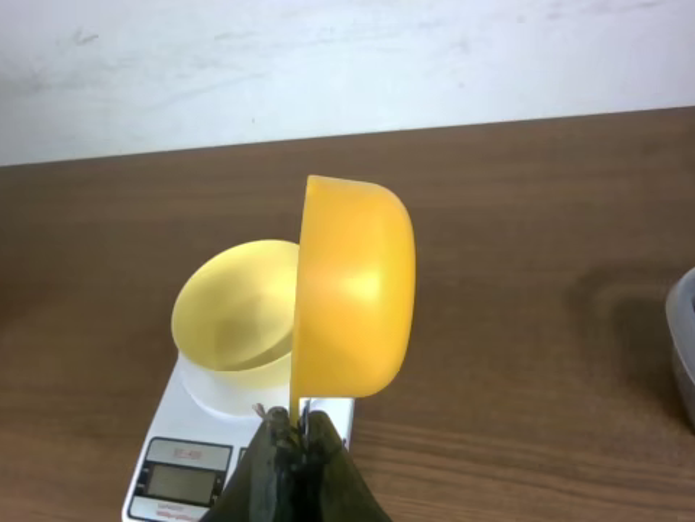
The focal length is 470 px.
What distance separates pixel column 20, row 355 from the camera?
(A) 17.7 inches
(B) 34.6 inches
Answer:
(A)
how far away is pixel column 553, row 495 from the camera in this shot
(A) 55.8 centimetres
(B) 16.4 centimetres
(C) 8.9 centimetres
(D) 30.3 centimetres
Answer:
(D)
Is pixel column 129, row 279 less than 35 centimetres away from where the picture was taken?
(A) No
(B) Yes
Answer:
(A)
